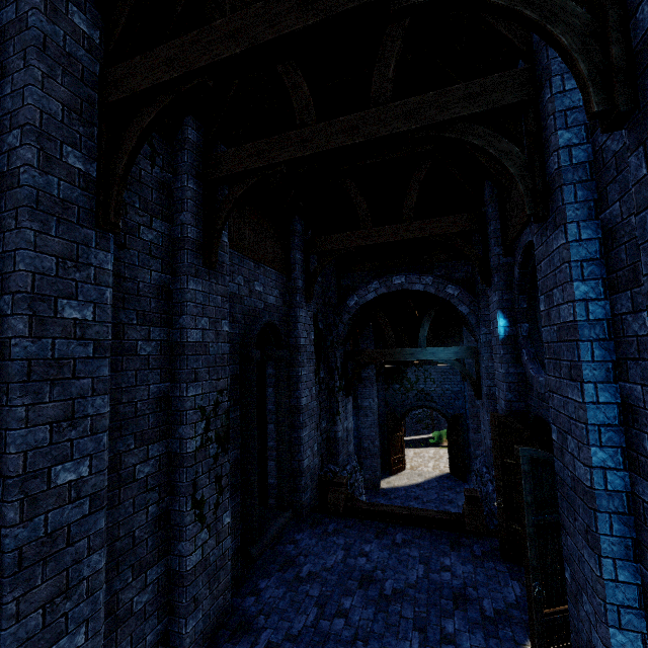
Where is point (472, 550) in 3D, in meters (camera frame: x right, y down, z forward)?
(2.89, 4.41, 6.32)

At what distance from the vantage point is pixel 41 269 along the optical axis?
2.84 m

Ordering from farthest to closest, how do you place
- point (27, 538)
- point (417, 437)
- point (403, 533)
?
point (417, 437), point (403, 533), point (27, 538)

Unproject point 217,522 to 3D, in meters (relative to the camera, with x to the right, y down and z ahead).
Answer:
(-1.58, 2.94, 4.79)

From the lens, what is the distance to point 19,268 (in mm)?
2717

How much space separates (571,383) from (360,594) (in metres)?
4.74

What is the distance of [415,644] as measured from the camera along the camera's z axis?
4.34 meters

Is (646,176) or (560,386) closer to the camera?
(646,176)

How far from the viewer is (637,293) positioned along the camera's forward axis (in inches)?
98.4

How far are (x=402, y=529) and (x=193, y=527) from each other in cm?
482

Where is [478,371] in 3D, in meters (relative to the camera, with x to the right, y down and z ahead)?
(4.91, 1.50, 10.30)

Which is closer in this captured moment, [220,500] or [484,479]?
[220,500]

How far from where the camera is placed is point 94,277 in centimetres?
329

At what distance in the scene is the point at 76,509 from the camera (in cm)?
299

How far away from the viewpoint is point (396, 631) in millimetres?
4555

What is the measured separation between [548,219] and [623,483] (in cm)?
258

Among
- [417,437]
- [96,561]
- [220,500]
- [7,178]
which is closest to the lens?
[7,178]

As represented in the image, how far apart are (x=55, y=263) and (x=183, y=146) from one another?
8.97ft

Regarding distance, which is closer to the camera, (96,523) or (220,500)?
(96,523)

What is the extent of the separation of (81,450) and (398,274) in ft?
30.2

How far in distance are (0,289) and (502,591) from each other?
7701 mm

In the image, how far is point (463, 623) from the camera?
4652 mm

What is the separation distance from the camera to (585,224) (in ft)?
9.89
